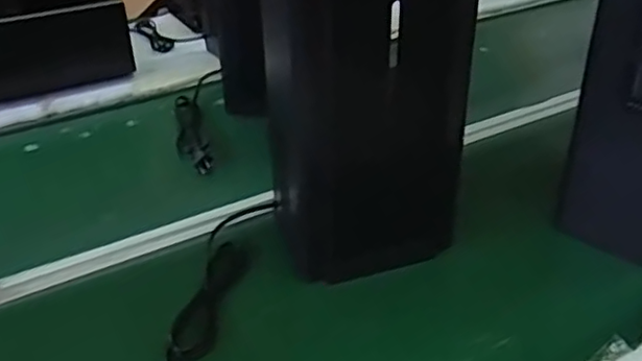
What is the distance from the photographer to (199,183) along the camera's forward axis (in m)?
0.96

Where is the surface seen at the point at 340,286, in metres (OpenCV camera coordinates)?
(0.023, 0.122, 0.779)

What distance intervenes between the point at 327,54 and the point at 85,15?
0.72 meters

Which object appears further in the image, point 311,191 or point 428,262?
point 428,262

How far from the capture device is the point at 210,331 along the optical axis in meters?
0.70

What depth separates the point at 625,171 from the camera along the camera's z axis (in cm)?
76.6

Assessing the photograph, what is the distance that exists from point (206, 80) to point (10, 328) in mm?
580

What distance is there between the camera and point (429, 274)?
0.78m

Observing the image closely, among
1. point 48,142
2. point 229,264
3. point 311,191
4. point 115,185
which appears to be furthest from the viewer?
point 48,142

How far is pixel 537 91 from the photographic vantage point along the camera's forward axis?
1324mm

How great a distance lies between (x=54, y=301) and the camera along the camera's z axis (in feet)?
2.54

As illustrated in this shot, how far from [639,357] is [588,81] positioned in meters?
0.31

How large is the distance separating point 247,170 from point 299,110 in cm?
32.0

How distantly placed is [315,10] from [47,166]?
0.62 m

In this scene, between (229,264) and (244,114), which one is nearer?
(229,264)

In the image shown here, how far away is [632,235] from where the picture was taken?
0.79 m

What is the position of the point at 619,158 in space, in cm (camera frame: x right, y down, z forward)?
(34.7, -2.6, 76.7)

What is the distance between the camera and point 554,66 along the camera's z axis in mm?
1280

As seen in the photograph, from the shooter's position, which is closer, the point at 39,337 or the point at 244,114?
the point at 39,337

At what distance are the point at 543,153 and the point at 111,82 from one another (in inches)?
30.18

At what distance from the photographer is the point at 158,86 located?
3.979 feet

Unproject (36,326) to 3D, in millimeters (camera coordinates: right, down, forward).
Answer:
(-317, 161, 758)

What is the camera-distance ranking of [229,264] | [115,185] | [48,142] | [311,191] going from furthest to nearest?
[48,142] → [115,185] → [229,264] → [311,191]
